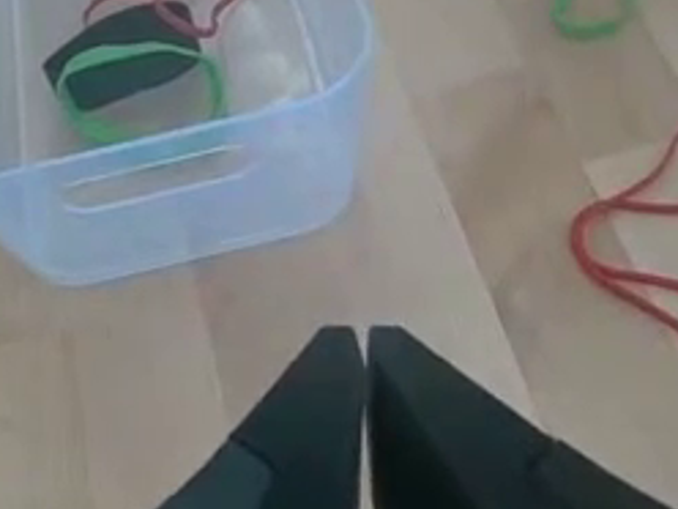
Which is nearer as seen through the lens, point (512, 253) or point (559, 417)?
point (559, 417)

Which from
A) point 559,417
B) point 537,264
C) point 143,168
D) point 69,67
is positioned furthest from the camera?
point 69,67

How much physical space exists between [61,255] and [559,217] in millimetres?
169

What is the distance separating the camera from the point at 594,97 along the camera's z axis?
1.095ft

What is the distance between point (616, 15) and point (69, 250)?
0.226 meters

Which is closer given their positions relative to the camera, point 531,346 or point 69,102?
point 531,346

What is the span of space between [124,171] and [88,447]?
94 millimetres

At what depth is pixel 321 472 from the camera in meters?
0.071

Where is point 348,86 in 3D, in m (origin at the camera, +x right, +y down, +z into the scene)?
(0.002, -0.046, 0.245)

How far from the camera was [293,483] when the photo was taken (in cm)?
6.9

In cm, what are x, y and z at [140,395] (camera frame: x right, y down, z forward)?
(-6.5, 4.6, 28.6)

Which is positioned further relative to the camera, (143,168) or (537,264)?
(537,264)

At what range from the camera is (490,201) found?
12.39 inches

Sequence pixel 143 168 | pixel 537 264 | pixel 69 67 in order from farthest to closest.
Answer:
pixel 69 67
pixel 537 264
pixel 143 168

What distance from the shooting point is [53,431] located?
0.282 m

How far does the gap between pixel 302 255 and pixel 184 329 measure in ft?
0.157

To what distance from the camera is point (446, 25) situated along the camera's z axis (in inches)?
13.95

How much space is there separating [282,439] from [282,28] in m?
0.302

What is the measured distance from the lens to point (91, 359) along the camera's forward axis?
0.293 meters

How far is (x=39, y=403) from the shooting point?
28.6cm

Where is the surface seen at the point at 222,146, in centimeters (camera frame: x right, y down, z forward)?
(-3.3, -3.0, 24.7)

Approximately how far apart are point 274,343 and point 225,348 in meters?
0.016

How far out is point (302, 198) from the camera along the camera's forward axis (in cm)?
29.0
